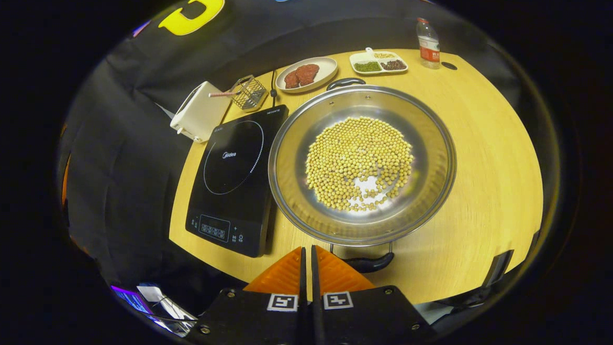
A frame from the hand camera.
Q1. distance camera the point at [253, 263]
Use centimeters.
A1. approximately 27.9 centimeters

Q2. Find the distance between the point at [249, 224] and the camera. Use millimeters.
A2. approximately 261 millimeters

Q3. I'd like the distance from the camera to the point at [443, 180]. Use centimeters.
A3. approximately 16.1 centimeters

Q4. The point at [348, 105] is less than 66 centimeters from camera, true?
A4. yes

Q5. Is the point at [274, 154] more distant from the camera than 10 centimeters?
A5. yes

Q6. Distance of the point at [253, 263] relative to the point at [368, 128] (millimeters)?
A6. approximately 368 millimeters

